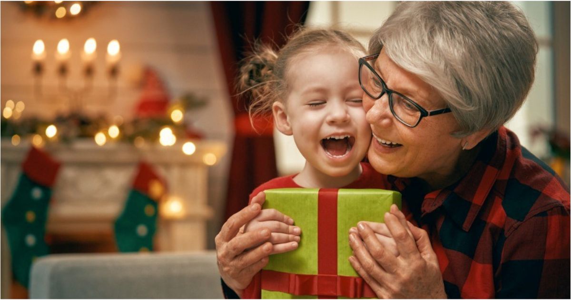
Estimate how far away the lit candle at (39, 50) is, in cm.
316.8
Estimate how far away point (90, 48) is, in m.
3.23
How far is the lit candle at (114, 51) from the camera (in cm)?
321.5
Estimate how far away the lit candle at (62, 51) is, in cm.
321.9
